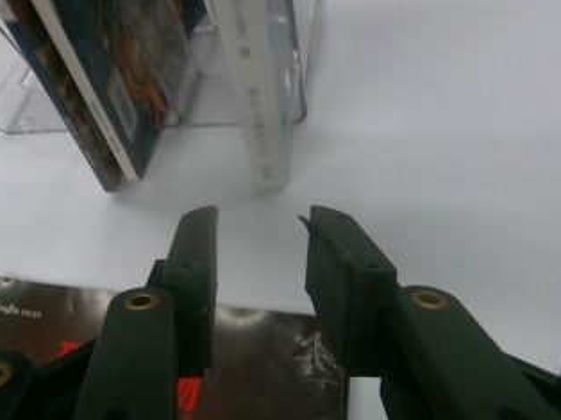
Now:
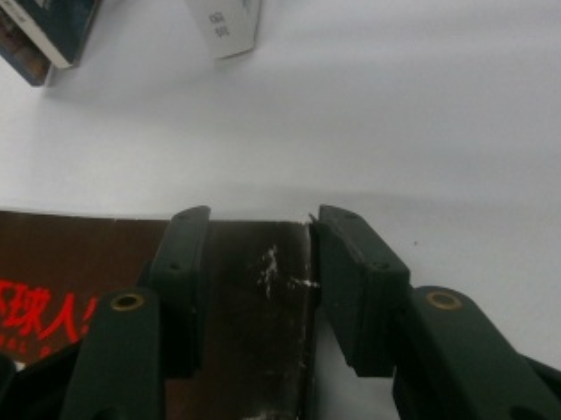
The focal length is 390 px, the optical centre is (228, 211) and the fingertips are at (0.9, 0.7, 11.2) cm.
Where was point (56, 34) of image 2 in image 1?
[134, 156]
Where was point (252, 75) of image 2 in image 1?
[284, 203]
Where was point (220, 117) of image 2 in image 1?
[261, 231]
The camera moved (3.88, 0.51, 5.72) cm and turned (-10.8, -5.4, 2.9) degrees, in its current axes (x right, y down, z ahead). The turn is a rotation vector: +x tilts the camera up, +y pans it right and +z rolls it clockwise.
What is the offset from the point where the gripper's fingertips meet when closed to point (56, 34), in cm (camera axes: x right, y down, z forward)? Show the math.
In image 1: (134, 156)
Lens distortion: small
With the camera's turn undone = (134, 156) rotated by (10.8, 5.4, -2.9) degrees = (164, 84)
Shift in x = 164 − 56 = 108 px
Pixels from centre = 164 − 228 = -64 px
Depth = (focal length × move right − pixels from centre × move ahead) / shift = (390 × 3.88 − (-64) × 5.72) / 108 = (1513.2 − (-366.08)) / 108 = 1879.28 / 108 = 17.4 cm
Right of the camera ≈ -7.8 cm
Down from the camera ≈ -8.0 cm
From the fingertips = (right, down, depth) − fingertips = (-7.8, -8.0, 17.4) − (0.9, 0.7, 11.2) = (-8.7, -8.7, 6.2) cm
Between the fingers? no
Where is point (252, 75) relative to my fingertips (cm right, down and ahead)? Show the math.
In image 1: (284, 203)
Lens distortion: small
With the camera's turn undone = (284, 203) rotated by (10.8, 5.4, -2.9) degrees = (322, 123)
Shift in x = 322 − 252 = 70 px
Pixels from centre = 322 − 228 = 94 px
Depth = (focal length × move right − pixels from centre × move ahead) / shift = (390 × 3.88 − 94 × 5.72) / 70 = (1513.2 − 537.68) / 70 = 975.52 / 70 = 13.9 cm
Right of the camera = (x − centre x) × depth / focal length = (252 − 228) × 13.9 / 390 = 0.9 cm
Down from the camera = (y − centre y) × depth / focal length = (75 − 211) × 13.9 / 390 = -4.8 cm
From the fingertips = (right, down, depth) − fingertips = (0.9, -4.8, 13.9) − (0.9, 0.7, 11.2) = (0.0, -5.5, 2.7) cm
Between the fingers? no
